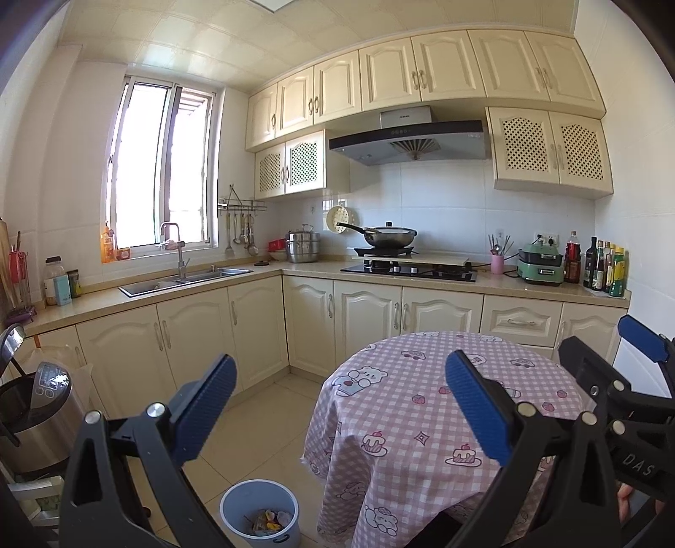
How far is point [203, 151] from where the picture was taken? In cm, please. Maybe 173.6 cm.
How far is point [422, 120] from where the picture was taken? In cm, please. Maybe 120.9 cm.
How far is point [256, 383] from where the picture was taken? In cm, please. Maybe 153.0 cm.
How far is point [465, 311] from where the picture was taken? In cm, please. Maybe 110.1 cm.
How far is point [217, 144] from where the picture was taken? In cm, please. Maybe 169.4 cm.
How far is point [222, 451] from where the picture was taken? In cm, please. Maybe 99.7 cm.
